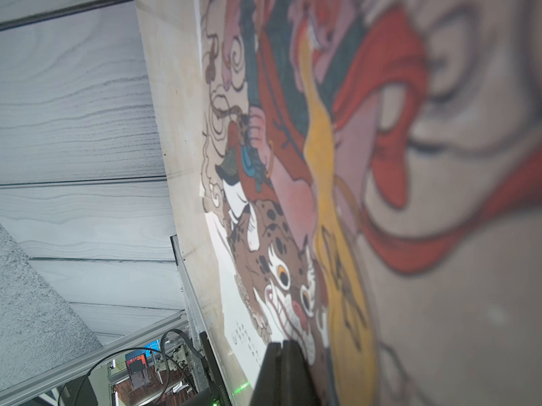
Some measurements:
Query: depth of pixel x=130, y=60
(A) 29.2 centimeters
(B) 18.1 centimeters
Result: A
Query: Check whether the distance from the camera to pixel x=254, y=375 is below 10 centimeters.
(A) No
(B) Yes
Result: A
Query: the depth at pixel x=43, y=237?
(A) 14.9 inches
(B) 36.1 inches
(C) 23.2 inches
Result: A
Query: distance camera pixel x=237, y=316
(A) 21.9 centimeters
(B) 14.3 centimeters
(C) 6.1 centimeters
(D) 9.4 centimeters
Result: B
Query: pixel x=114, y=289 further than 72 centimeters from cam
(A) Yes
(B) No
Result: B
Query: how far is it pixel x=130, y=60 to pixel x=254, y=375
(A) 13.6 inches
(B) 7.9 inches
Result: A
